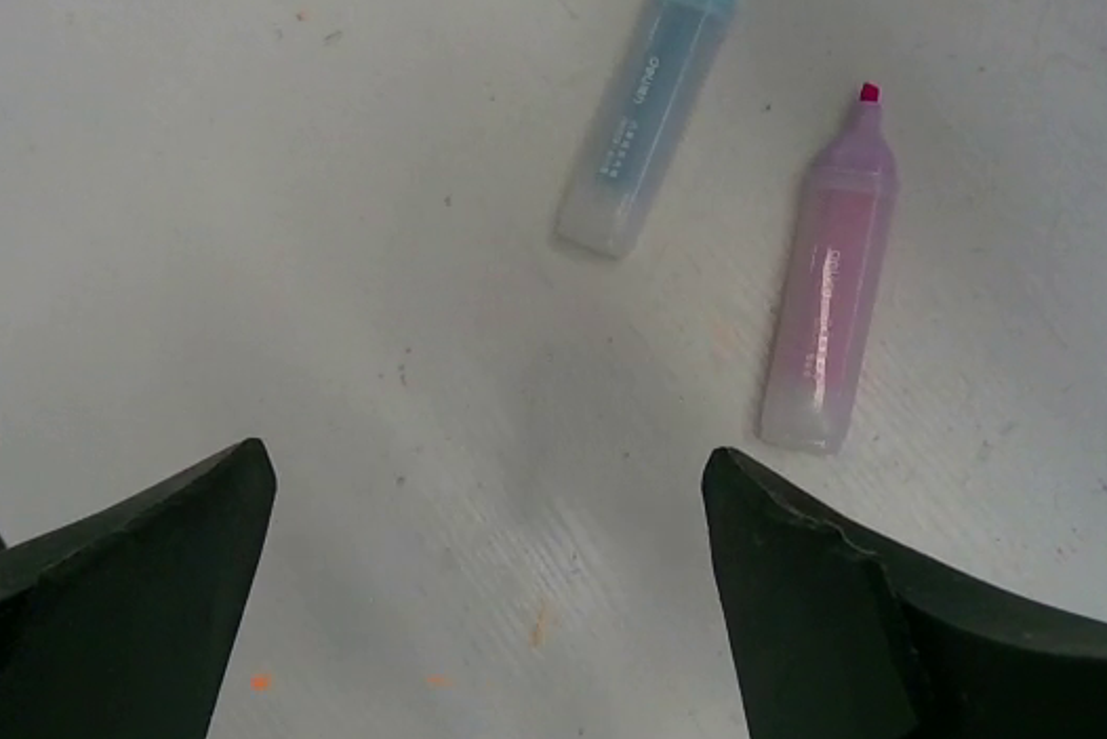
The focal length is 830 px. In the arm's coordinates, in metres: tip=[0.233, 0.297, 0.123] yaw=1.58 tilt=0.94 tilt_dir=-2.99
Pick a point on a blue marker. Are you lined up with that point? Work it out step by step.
Blue marker: pixel (647, 121)
Where the gripper would land if lowered vertically: (566, 442)
Offset right in the image ~ 0.026 m
Offset up in the image ~ 0.093 m
Image right, in the arm's axes = (cos(yaw), sin(yaw)) = (cos(1.58), sin(1.58)) = (-0.009, 1.000)
Image up, in the arm's axes = (-sin(yaw), cos(yaw)) = (-1.000, -0.009)
Move = offset right * image right + offset up * image up = 0.026 * (-0.009, 1.000) + 0.093 * (-1.000, -0.009) = (-0.093, 0.025) m
Goal = tip + move = (0.233, 0.297) + (-0.093, 0.025) = (0.140, 0.322) m
Length of the move = sqrt((-0.093)**2 + 0.025**2) = 0.096 m
Lined up (within 0.02 m)? 0.096 >= 0.02, so no
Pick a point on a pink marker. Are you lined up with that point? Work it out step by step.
Pink marker: pixel (830, 278)
Where the gripper would land if lowered vertically: (566, 442)
Offset right in the image ~ 0.075 m
Offset up in the image ~ 0.046 m
Image right, in the arm's axes = (cos(yaw), sin(yaw)) = (cos(1.58), sin(1.58)) = (-0.009, 1.000)
Image up, in the arm's axes = (-sin(yaw), cos(yaw)) = (-1.000, -0.009)
Move = offset right * image right + offset up * image up = 0.075 * (-0.009, 1.000) + 0.046 * (-1.000, -0.009) = (-0.047, 0.075) m
Goal = tip + move = (0.233, 0.297) + (-0.047, 0.075) = (0.186, 0.372) m
Length of the move = sqrt((-0.047)**2 + 0.075**2) = 0.089 m
Lined up (within 0.02 m)? 0.089 >= 0.02, so no
